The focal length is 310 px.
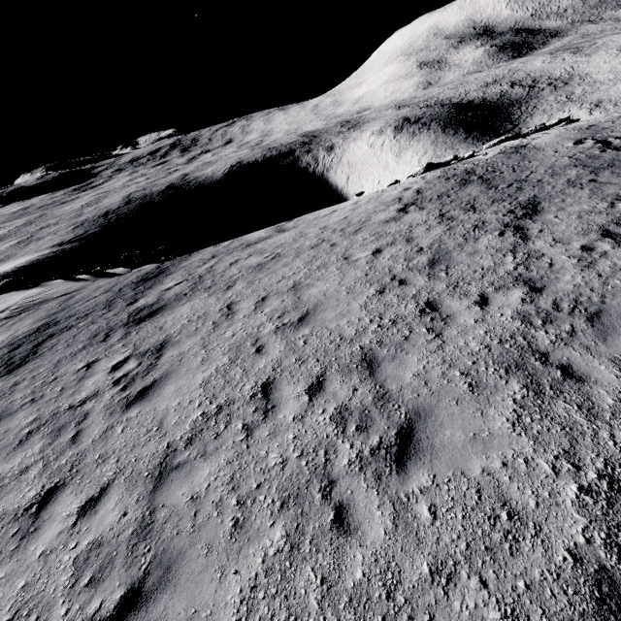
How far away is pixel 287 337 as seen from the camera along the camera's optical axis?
7.50m

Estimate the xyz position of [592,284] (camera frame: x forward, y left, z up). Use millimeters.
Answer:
(6379, -5791, 528)

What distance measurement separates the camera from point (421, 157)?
226ft

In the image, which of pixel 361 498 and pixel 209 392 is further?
pixel 209 392

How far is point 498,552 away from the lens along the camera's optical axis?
333 cm

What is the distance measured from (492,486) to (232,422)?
4.14 metres

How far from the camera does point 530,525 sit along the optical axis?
345 cm

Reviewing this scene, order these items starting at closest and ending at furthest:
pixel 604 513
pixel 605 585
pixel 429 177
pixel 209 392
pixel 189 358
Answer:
1. pixel 605 585
2. pixel 604 513
3. pixel 209 392
4. pixel 189 358
5. pixel 429 177

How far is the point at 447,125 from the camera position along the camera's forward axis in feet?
237

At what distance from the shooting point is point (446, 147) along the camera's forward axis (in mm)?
66875

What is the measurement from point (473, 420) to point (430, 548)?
1.87 meters

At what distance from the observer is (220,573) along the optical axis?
3.79 meters

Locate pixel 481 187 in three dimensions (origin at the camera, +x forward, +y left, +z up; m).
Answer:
(12.77, -7.05, 5.05)

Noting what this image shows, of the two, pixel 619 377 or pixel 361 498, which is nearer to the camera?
pixel 361 498

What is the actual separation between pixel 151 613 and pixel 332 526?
231 cm

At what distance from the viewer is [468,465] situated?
412 centimetres

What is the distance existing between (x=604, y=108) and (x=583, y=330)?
3327 inches

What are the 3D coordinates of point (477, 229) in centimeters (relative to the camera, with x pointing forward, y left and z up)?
(971, -523, 253)

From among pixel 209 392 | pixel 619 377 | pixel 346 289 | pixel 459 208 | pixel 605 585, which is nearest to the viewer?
pixel 605 585

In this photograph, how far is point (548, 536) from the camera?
3336 mm

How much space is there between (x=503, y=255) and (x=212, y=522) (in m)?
8.62

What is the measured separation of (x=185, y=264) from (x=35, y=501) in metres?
10.5
